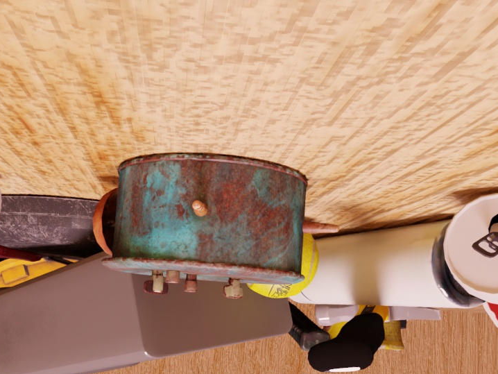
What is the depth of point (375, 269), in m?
0.521
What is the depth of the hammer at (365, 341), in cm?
54.1
